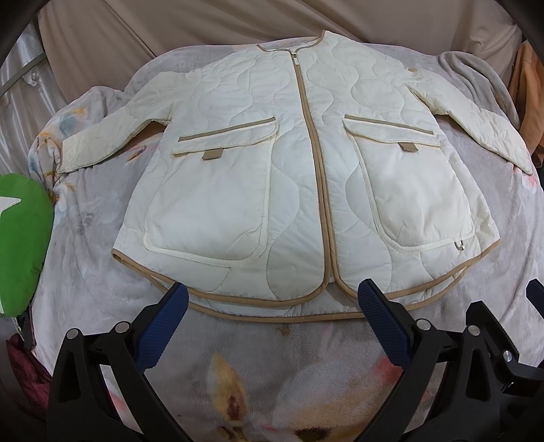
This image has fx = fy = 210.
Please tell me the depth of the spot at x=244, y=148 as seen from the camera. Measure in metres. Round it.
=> 0.26 meters
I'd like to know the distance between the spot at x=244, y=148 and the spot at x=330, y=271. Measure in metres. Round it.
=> 0.19 meters
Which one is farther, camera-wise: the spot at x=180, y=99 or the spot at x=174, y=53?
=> the spot at x=174, y=53
